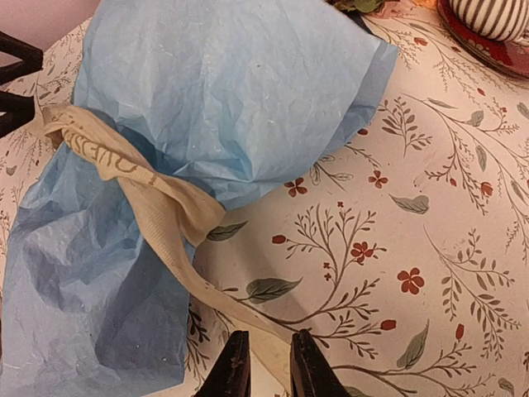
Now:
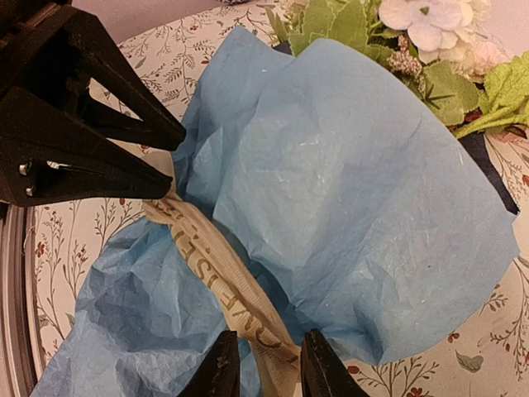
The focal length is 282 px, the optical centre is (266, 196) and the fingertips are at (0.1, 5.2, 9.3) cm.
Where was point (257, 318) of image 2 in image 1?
[116, 153]
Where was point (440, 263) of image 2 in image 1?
[269, 59]
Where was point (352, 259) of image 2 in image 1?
[198, 95]
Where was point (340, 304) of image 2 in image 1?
[207, 143]
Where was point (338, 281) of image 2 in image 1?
[194, 119]
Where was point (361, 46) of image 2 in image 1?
out of view
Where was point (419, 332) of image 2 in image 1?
[281, 130]
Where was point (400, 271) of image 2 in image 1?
[237, 82]
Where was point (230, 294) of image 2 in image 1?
[95, 146]
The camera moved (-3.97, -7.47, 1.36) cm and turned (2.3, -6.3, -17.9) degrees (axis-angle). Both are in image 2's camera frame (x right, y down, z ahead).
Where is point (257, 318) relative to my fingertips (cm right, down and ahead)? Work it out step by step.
Match in image 1: (116, 153)
Lens distortion: too large to triangulate
Depth by eye ≈ 9.7 cm
Right of the camera ≈ -0.3 cm
Down from the camera ≈ 4.5 cm
Offset = (right, down, depth) − fingertips = (-0.3, 4.5, 9.7) − (0.1, 5.2, 9.3) = (-0.4, -0.7, 0.4) cm
Between the fingers? maybe
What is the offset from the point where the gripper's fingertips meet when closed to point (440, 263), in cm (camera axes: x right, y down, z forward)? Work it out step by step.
Match in image 1: (269, 59)
Lens distortion: too large to triangulate
Depth by eye ≈ 9.9 cm
Right of the camera ≈ 7.2 cm
Down from the camera ≈ 2.8 cm
Offset = (right, down, depth) − fingertips = (7.2, 2.8, 9.9) − (0.1, 5.2, 9.3) = (7.1, -2.4, 0.6) cm
Between the fingers? no
